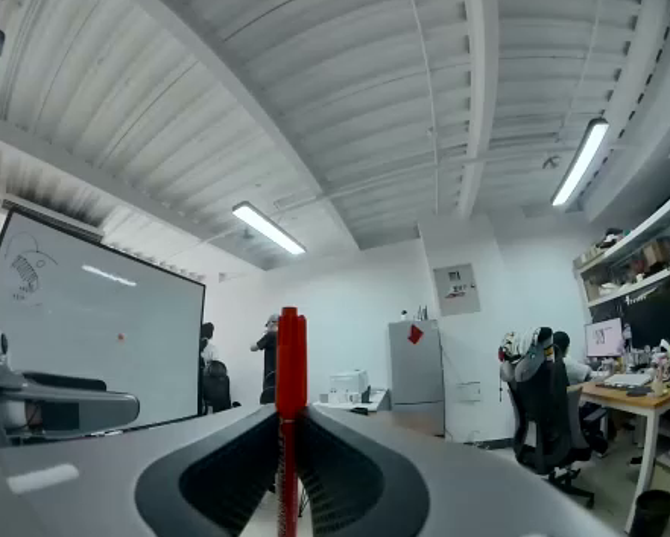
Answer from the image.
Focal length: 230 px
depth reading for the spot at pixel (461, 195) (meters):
2.6
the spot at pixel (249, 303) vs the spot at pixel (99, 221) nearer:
spot at pixel (99, 221)
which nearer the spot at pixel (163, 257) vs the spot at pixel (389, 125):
spot at pixel (389, 125)
